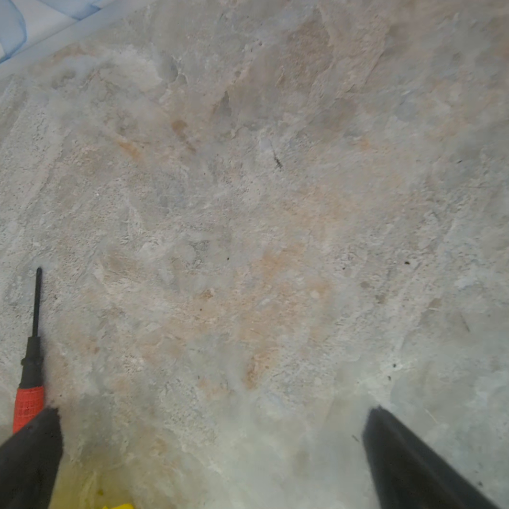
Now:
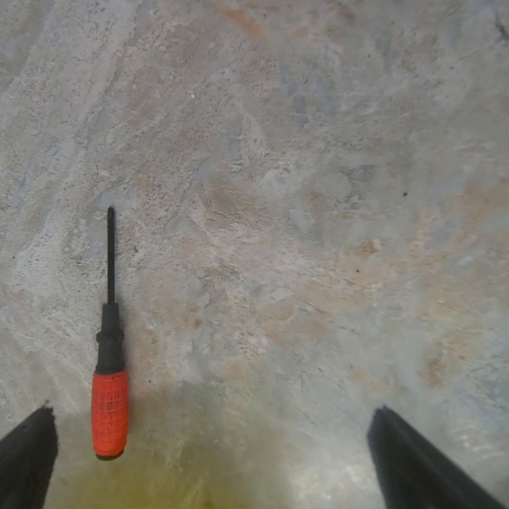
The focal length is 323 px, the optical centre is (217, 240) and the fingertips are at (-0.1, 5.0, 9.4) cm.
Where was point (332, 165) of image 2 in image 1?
[184, 240]
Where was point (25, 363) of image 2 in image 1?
out of view
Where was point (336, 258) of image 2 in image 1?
[187, 301]
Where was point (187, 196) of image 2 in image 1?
[92, 260]
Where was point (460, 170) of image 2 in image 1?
[259, 244]
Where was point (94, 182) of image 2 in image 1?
[29, 250]
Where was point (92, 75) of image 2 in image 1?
[32, 179]
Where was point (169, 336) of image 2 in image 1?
[76, 360]
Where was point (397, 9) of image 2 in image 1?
[220, 147]
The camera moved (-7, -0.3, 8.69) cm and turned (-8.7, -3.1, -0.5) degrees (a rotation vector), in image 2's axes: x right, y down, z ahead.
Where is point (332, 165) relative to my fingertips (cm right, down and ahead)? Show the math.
In image 1: (184, 240)
Lens distortion: small
With the camera's turn undone = (184, 240) rotated by (8.7, 3.1, 0.5) degrees = (202, 190)
Shift in x = 202 - 332 = -130 px
Pixels from centre = 202 - 217 = -15 px
Depth = (focal length · move right - pixels from centre · move ahead) / shift = (323 · (-7) - (-15) · 8.69) / (-130) = (-2261 - (-130.35)) / (-130) = -2130.65 / (-130) = 16.4 cm
Right of the camera ≈ 5.8 cm
Down from the camera ≈ -3.6 cm
From the fingertips = (right, down, depth) - fingertips = (5.8, -3.6, 16.4) - (-0.1, 5.0, 9.4) = (5.9, -8.6, 7.0) cm
Is that point where the fingertips would close? no
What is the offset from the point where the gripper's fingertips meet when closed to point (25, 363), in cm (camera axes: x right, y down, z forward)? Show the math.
In image 1: out of view, so can't triangulate
Depth by eye ≈ 19.6 cm
Right of the camera ≈ -11.6 cm
Down from the camera ≈ 7.0 cm
From the fingertips = (right, down, depth) - fingertips = (-11.6, 7.0, 19.6) - (-0.1, 5.0, 9.4) = (-11.5, 2.0, 10.2) cm
Is that point where the fingertips would close? no
